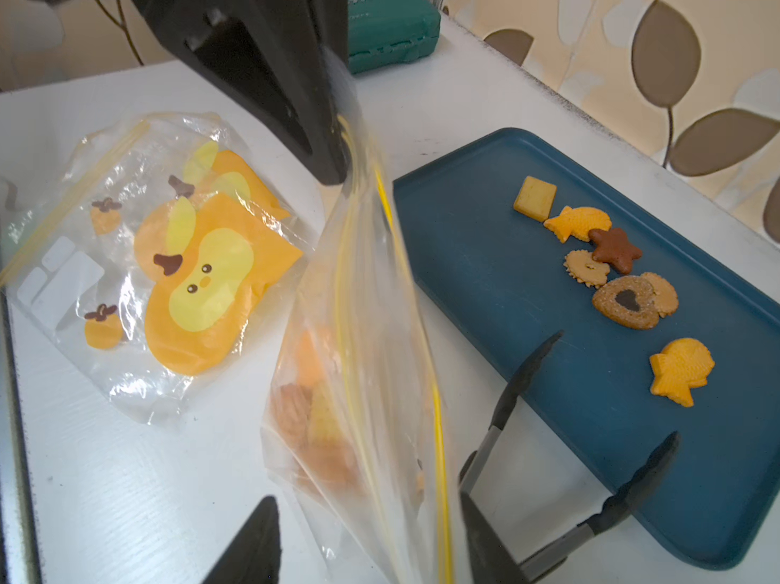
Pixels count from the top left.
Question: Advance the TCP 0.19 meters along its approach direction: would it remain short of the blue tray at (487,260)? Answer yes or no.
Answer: Yes.

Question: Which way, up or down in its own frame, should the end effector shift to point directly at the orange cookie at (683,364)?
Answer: For pointing at the orange cookie at (683,364), the required vertical shift in the gripper's own frame is down.

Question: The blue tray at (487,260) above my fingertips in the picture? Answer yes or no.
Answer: Yes.

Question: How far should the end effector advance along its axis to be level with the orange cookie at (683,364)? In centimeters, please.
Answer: Projected onto the approach axis, the distance from the fingertips to the orange cookie at (683,364) comes to 18.2 centimeters.

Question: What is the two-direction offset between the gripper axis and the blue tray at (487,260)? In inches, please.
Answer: The sideways and vertical offset from the gripper's axis to the blue tray at (487,260) is 4.8 inches right and 1.0 inches down.

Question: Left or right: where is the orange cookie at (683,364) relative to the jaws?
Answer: Relative to the gripper, the orange cookie at (683,364) is on the right.

